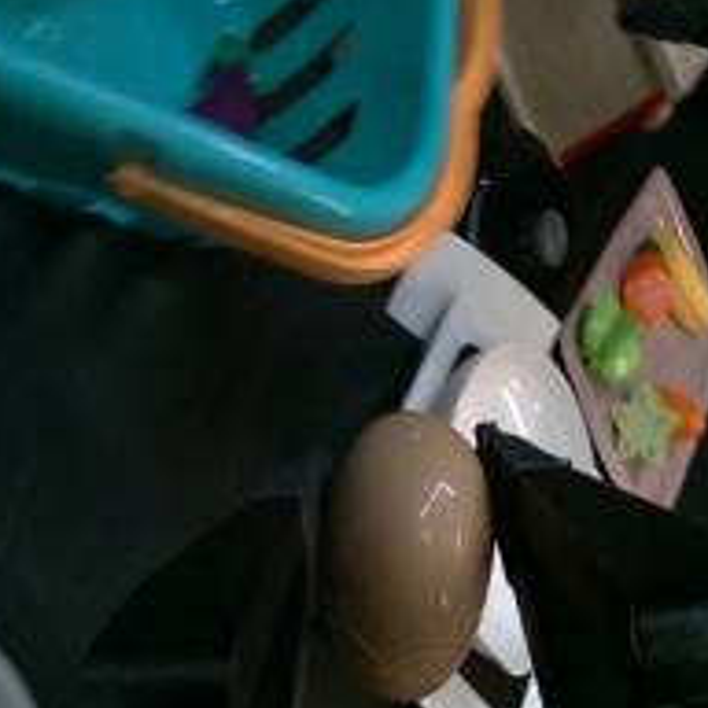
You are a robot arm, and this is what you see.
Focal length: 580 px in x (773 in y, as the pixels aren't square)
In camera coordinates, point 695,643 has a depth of 6.8 centimeters.
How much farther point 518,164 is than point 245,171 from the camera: 22.3 centimeters.
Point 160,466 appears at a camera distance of 25.8 centimeters.
